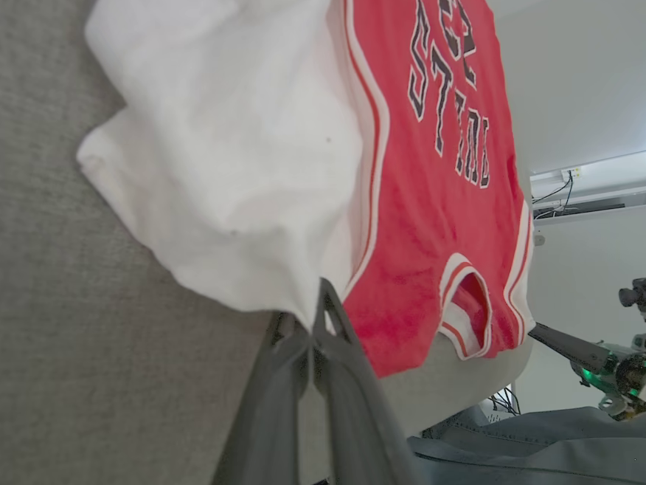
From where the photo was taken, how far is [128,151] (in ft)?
0.29

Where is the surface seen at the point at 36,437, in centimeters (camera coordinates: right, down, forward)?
(-7.2, 4.9, 8.7)

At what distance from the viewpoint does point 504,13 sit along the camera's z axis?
68.2 cm

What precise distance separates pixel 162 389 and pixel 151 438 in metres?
0.02

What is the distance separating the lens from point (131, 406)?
10.4cm

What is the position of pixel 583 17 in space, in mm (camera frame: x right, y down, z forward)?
(515, -445, 700)

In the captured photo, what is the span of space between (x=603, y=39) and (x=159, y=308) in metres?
1.03

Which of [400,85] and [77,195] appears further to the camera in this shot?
[400,85]

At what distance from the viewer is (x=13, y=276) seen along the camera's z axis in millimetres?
80

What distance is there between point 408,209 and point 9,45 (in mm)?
167

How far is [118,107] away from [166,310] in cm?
5.9

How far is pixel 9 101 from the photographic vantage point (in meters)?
0.08

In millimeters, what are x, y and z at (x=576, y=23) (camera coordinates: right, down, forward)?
(509, -441, 715)

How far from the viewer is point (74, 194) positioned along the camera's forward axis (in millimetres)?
87

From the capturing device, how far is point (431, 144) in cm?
24.5

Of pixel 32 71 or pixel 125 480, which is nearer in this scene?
pixel 32 71

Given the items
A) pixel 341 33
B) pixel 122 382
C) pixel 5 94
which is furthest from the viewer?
pixel 341 33

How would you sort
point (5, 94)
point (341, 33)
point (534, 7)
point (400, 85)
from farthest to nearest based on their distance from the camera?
point (534, 7)
point (400, 85)
point (341, 33)
point (5, 94)

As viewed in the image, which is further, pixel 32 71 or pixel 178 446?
pixel 178 446

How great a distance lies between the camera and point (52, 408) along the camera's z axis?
89 mm

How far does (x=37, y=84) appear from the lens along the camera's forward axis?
0.08 metres

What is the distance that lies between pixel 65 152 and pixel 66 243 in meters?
0.02

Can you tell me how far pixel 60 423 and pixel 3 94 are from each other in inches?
3.22
